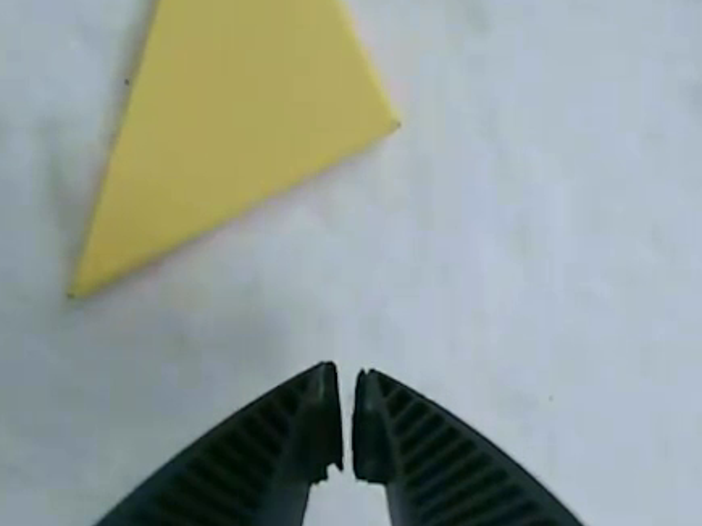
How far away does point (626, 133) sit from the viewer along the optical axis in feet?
0.531

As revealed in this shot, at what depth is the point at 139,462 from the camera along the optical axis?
0.153m

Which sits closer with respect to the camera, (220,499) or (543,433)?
(220,499)

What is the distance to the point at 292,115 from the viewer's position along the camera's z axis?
151mm

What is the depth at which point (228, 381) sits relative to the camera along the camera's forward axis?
0.156 meters

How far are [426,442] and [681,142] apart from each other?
10.0cm

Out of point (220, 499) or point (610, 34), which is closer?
point (220, 499)

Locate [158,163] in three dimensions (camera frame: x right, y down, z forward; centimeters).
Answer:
(-3.9, -2.0, 15.0)

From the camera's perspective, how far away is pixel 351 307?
0.157m

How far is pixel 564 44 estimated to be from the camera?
0.159 metres

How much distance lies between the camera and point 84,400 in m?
0.152

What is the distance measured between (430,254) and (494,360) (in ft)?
0.092

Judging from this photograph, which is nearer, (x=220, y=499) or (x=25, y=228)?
(x=220, y=499)

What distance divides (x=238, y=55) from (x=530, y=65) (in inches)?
2.45

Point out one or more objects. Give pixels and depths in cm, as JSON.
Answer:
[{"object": "yellow triangle", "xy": [231, 91], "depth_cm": 14.9}]

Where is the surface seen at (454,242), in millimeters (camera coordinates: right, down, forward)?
(23, -4, 160)

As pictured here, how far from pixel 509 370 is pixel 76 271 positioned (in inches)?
3.73

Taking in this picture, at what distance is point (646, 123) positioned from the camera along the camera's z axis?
162 mm
